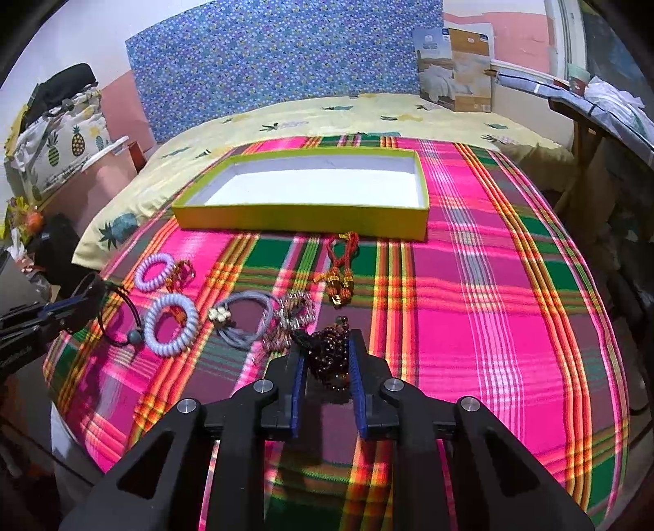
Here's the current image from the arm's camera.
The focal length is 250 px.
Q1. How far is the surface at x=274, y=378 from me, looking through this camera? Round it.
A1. ~8 centimetres.

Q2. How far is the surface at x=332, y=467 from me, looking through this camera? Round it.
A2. ~10 centimetres.

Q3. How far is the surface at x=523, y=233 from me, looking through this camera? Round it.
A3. ~20 centimetres.

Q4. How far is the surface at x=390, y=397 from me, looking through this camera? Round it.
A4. ~7 centimetres.

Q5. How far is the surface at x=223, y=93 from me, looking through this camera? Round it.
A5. ~108 centimetres.

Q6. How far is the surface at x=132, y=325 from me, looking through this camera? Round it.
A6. ~18 centimetres.

